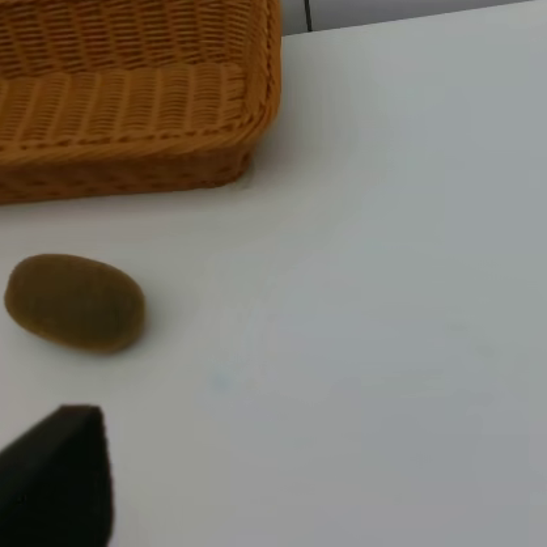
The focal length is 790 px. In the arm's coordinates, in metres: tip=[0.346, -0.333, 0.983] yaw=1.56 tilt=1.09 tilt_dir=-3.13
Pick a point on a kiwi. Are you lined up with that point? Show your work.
Kiwi: pixel (83, 304)
Spot straight below the gripper: below the picture
Offset right in the picture ≈ -0.165 m
Offset up in the picture ≈ 0.196 m
Picture right, in the arm's axes = (cos(yaw), sin(yaw)) = (cos(1.56), sin(1.56)) = (0.011, 1.000)
Picture up, in the arm's axes = (-sin(yaw), cos(yaw)) = (-1.000, 0.011)
Move = offset right * picture right + offset up * picture up = -0.165 * (0.011, 1.000) + 0.196 * (-1.000, 0.011) = (-0.198, -0.163) m
Goal = tip + move = (0.346, -0.333) + (-0.198, -0.163) = (0.148, -0.496) m
Length of the move = sqrt((-0.198)^2 + (-0.163)^2) = 0.256 m
Lined up (within 0.02 m)? 0.256 >= 0.02, so no
